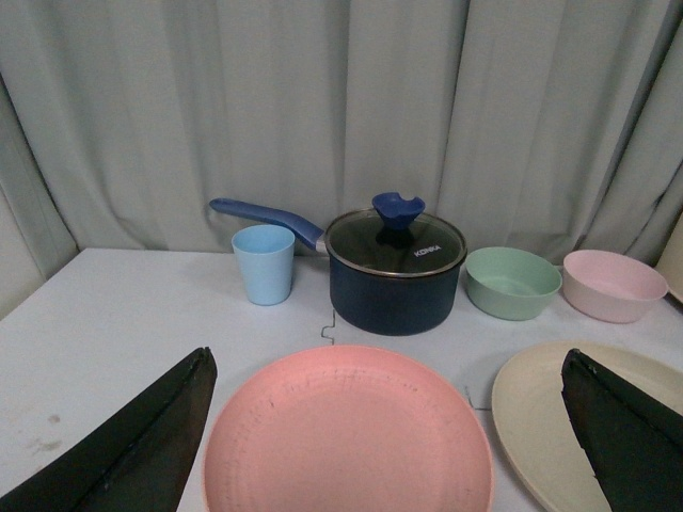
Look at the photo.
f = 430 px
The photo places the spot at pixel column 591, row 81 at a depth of 490 mm.
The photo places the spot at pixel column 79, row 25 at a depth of 472 mm.
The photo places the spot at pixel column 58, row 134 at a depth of 534 mm.
